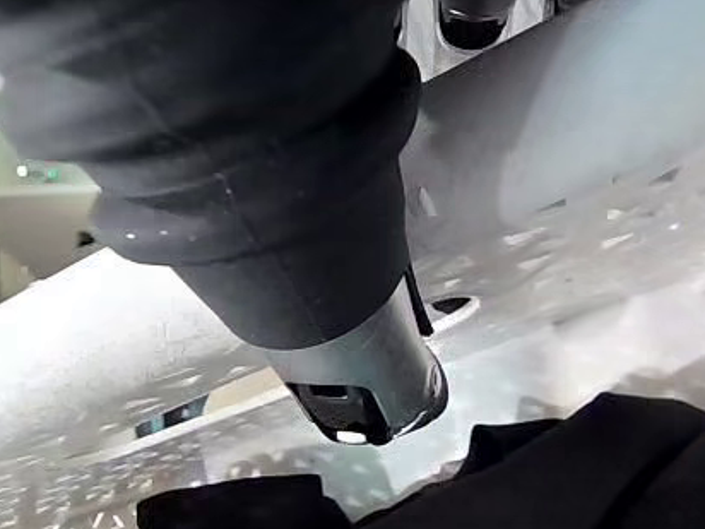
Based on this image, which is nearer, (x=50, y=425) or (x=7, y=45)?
(x=7, y=45)

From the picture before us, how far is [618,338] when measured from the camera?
233 mm

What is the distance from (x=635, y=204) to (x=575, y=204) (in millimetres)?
19

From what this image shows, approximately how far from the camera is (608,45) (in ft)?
0.234

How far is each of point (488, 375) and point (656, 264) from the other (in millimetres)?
115

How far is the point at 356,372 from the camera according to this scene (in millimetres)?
81

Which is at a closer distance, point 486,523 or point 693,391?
point 486,523

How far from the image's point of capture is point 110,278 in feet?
0.294

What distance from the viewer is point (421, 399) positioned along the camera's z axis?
3.71 inches

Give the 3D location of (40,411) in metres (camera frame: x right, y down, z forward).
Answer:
(-0.063, 0.029, 0.110)

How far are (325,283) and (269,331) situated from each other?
0.039 feet

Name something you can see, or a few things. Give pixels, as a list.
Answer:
- black cloth (622, 505)

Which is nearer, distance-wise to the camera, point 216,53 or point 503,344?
point 216,53

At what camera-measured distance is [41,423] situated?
114 mm

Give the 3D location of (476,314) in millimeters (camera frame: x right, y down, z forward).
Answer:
(41, 16, 168)

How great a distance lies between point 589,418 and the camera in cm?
16.3

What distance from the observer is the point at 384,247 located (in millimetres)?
67
